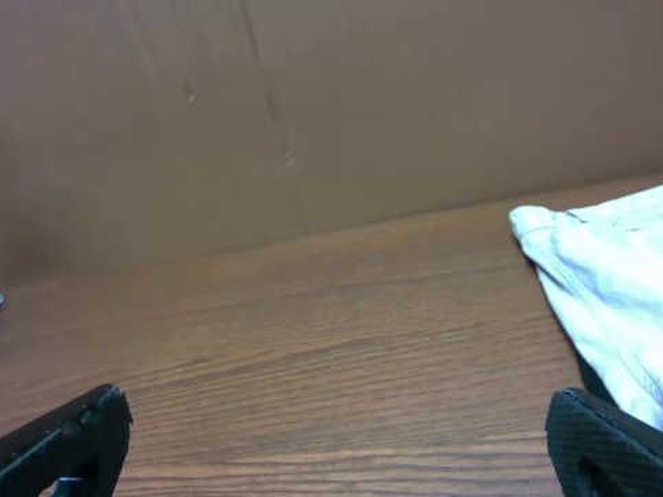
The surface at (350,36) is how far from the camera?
52.3 cm.
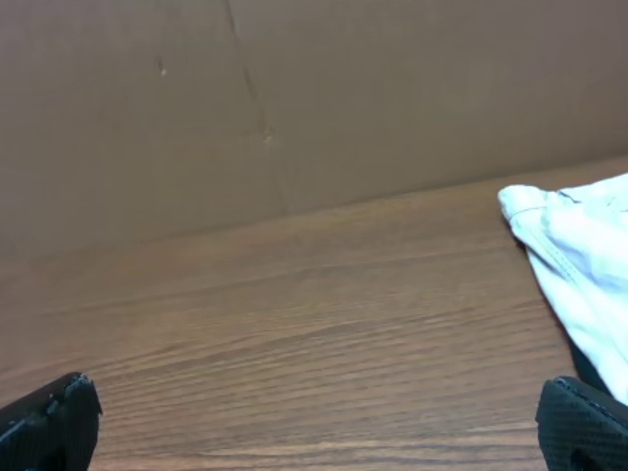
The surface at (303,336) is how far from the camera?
41.1 cm.
